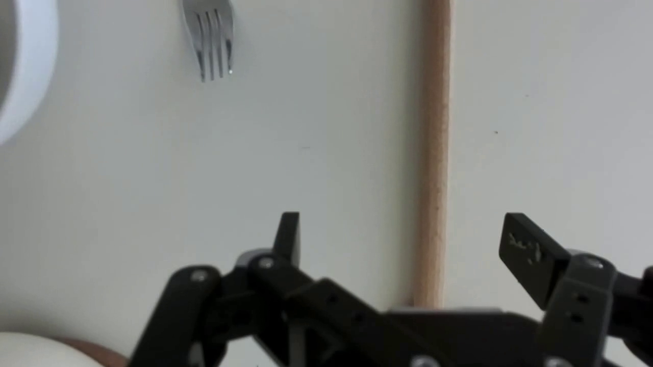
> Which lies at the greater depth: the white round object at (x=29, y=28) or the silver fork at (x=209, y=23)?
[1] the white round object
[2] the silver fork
[2] the silver fork
